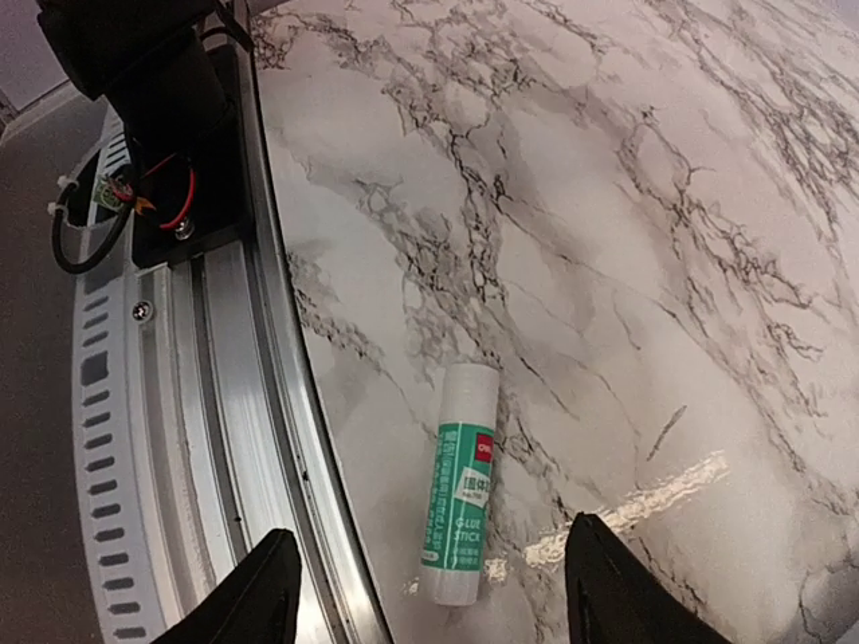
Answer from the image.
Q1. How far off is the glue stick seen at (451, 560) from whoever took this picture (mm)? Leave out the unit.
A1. 129

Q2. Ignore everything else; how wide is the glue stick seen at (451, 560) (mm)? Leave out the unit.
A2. 18

